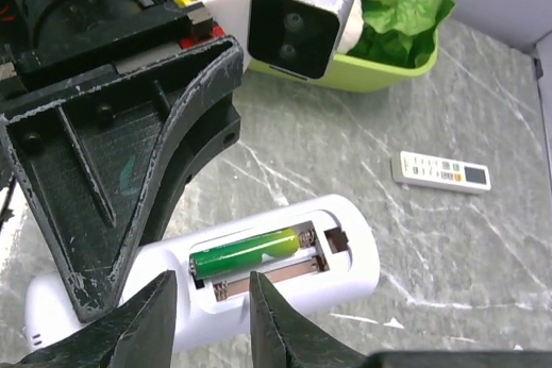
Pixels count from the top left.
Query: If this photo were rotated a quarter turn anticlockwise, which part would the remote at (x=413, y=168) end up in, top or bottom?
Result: Top
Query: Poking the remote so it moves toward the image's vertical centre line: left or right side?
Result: Right
